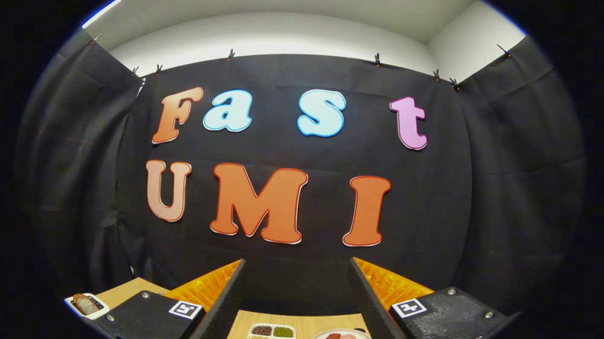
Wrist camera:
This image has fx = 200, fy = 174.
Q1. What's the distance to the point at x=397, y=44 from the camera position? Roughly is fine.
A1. 1131mm.

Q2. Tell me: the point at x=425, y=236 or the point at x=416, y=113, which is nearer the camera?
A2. The point at x=425, y=236.

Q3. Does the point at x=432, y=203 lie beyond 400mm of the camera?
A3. Yes.

